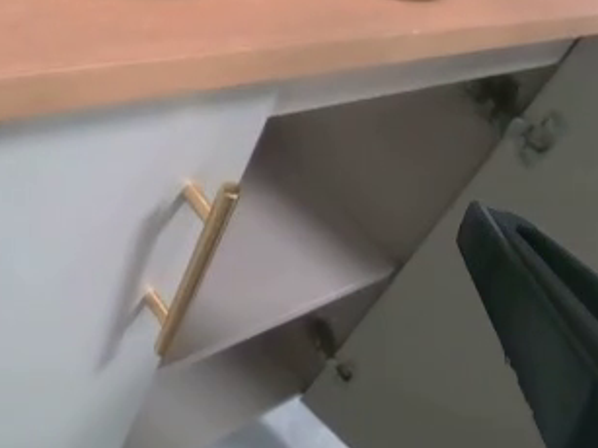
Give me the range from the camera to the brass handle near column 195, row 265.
Roughly 35.4 cm
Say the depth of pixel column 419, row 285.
Roughly 75.5 cm
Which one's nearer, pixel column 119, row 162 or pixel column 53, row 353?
Pixel column 119, row 162
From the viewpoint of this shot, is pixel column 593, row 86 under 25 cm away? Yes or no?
No
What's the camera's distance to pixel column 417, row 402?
Roughly 80.9 cm
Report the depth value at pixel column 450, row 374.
Roughly 76.8 cm
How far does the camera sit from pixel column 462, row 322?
Roughly 73.7 cm
